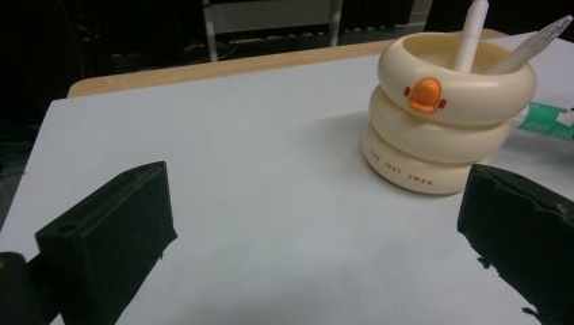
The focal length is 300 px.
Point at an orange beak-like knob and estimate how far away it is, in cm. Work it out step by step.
Location: (425, 95)
Edges: (419, 112), (432, 78)
Size in the image = √((432 − 419)² + (112 − 78)²) = 36 px
Real size ≈ 2.1 cm
Depth = focal length × real size / size in the image = 300 × 2.1 / 36 = 17.5 cm
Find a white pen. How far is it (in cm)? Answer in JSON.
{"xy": [477, 23], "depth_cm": 20.7}
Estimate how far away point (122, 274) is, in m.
0.067
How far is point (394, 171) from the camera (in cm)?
22.6
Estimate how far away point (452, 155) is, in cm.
19.9
